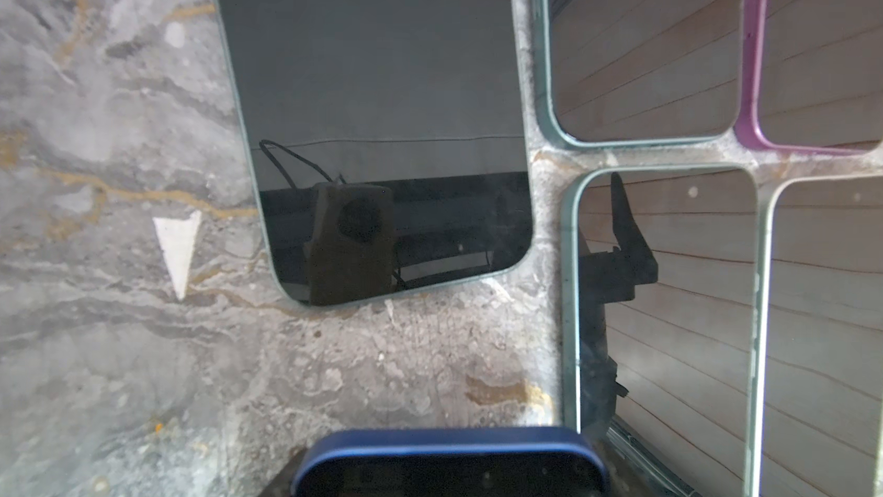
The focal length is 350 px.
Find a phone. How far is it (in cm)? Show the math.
Position in the image: (371, 43)
Edge pixels: (242, 125), (520, 96)
Size in the image = √((520 - 242)² + (125 - 96)²) = 280 px
Actual size ≈ 6.9 cm
Depth = focal length × actual size / size in the image = 350 × 6.9 / 280 = 8.6 cm
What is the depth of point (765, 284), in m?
0.118
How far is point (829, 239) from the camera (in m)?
0.124
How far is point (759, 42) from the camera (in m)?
0.110
